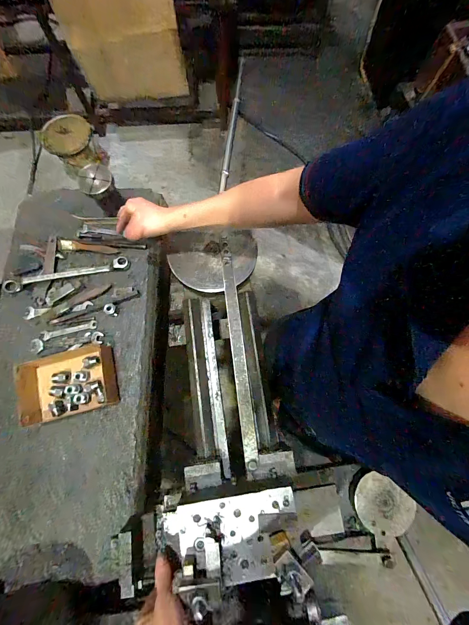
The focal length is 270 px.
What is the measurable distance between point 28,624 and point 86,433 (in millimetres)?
273

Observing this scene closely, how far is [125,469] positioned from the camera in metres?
0.518

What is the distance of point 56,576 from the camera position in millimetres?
471

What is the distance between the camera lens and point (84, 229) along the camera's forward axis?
0.617 meters

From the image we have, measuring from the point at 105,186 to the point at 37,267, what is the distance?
0.809 ft

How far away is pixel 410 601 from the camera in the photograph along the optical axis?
64.3 centimetres

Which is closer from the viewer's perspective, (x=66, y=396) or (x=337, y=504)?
(x=337, y=504)

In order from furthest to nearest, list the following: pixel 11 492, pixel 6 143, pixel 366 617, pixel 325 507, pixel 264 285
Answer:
pixel 6 143, pixel 264 285, pixel 366 617, pixel 11 492, pixel 325 507

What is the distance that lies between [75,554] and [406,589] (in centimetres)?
75.6

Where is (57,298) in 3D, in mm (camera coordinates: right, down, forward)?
(-374, -31, 579)

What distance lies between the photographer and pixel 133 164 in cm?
168.6

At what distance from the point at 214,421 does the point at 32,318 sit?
1.426 feet

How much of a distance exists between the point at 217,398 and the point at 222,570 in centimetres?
25.0

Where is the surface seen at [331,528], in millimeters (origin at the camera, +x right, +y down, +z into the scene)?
(159, 356, 450)

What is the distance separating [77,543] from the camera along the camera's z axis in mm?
488

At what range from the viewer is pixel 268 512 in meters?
0.418

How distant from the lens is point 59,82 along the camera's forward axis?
1424 millimetres

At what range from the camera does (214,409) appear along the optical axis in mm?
538

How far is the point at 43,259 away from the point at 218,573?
2.205ft

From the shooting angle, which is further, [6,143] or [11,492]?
[6,143]

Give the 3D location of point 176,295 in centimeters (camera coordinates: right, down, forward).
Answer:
(-15.4, -4.4, 72.8)

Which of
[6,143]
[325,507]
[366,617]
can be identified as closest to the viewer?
[325,507]
